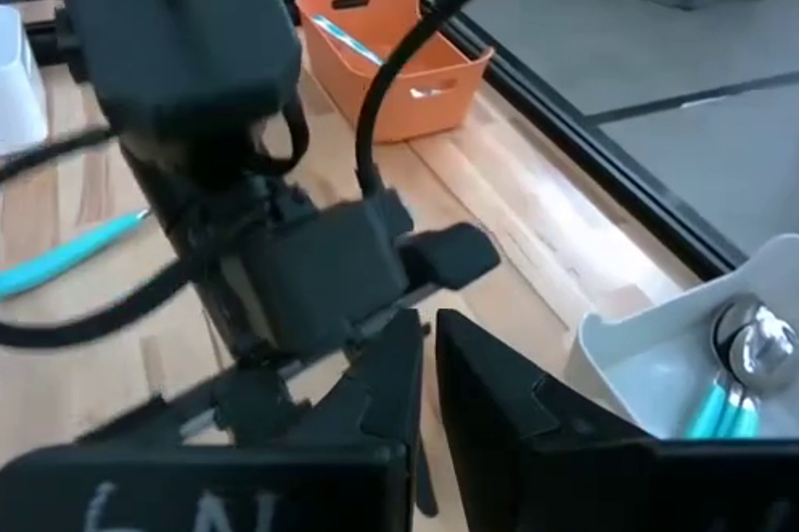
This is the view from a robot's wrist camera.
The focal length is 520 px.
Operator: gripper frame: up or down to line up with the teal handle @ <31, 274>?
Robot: down
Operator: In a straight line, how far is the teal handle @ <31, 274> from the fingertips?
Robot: 36.5 cm
